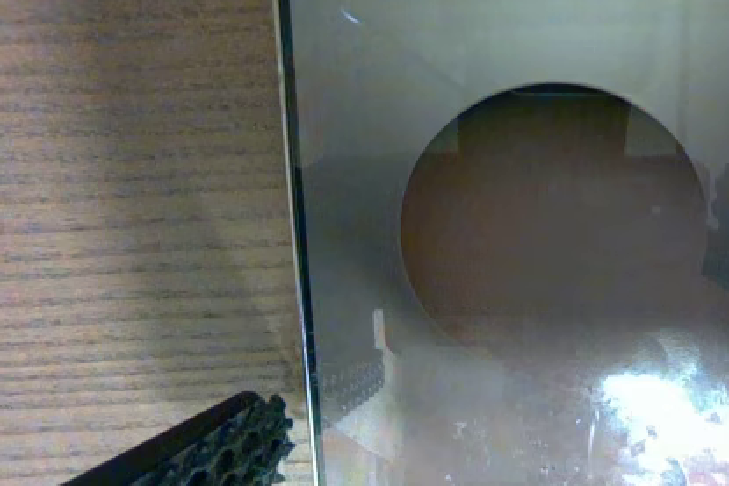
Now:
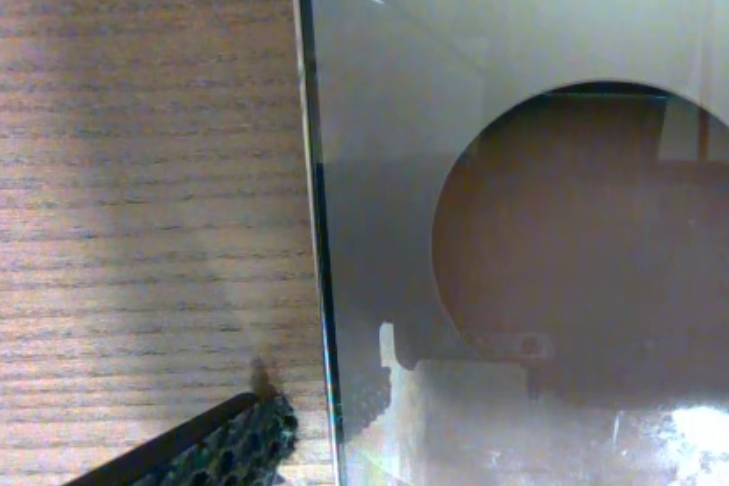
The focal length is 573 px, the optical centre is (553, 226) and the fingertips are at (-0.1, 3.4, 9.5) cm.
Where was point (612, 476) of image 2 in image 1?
[568, 443]
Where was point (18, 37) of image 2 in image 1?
[16, 44]
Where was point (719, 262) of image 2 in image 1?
[659, 245]
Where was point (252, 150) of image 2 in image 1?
[234, 147]
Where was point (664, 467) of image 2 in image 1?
[615, 434]
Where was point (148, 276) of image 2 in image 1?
[138, 267]
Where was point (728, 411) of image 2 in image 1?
[670, 380]
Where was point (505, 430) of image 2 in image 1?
[470, 404]
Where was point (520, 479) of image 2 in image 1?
[484, 449]
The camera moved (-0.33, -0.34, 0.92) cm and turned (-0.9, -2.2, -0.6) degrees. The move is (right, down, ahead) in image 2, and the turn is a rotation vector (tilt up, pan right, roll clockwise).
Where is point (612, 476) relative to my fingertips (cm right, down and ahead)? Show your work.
Same point in image 1: (568, 443)
Lens distortion: small
Without the rotation = (568, 443) rotated by (0.9, 2.2, 0.6) degrees = (588, 433)
Parallax in y = 433 - 476 = -43 px
Pixels from centre = 433 - 226 = 207 px
Depth = (focal length * move down - pixels from centre * move ahead) / parallax = (573 * (-0.34) - 207 * 0.92) / (-43) = (-194.82 - 190.44) / (-43) = -385.26 / (-43) = 9.0 cm
Right of the camera = (x - centre x) * depth / focal length = (612 - 553) * 9.0 / 573 = 0.9 cm
Down from the camera = (y - centre y) * depth / focal length = (476 - 226) * 9.0 / 573 = 3.9 cm
From the fingertips = (right, down, depth) - fingertips = (0.9, 3.9, 9.0) - (-0.1, 3.4, 9.5) = (1.0, 0.5, -0.5) cm
Is that point where the fingertips would close? yes
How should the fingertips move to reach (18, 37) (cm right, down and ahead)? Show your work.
Same point in image 1: (16, 44)
Lens distortion: small
Without the rotation = (16, 44) rotated by (0.9, 2.2, 0.6) degrees = (55, 35)
Parallax in x = 55 - 18 = 37 px
Pixels from centre = 55 - 553 = -498 px
Depth = (focal length * move right - pixels from centre * move ahead) / parallax = (573 * (-0.33) - (-498) * 0.92) / 37 = (-189.09 - (-458.16)) / 37 = 269.07 / 37 = 7.3 cm
Right of the camera = (x - centre x) * depth / focal length = (18 - 553) * 7.3 / 573 = -6.8 cm
Down from the camera = (y - centre y) * depth / focal length = (37 - 226) * 7.3 / 573 = -2.4 cm
From the fingertips = (right, down, depth) - fingertips = (-6.8, -2.4, 7.3) - (-0.1, 3.4, 9.5) = (-6.7, -5.8, -2.2) cm
Is that point where the fingertips would close? no
